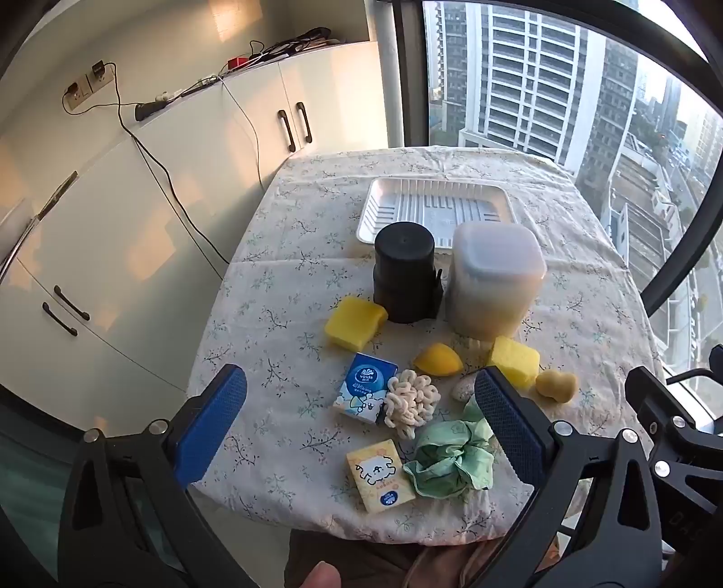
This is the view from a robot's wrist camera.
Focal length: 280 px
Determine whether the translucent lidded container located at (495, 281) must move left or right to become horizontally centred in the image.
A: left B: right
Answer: A: left
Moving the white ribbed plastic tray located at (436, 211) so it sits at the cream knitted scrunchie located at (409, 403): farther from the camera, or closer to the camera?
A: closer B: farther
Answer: A: closer
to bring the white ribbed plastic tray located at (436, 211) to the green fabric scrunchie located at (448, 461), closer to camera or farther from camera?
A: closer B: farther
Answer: A: closer
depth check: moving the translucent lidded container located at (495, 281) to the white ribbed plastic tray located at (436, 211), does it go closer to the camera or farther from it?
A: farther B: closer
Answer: A: farther
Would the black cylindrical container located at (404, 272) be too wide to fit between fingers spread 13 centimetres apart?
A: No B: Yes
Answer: A: No
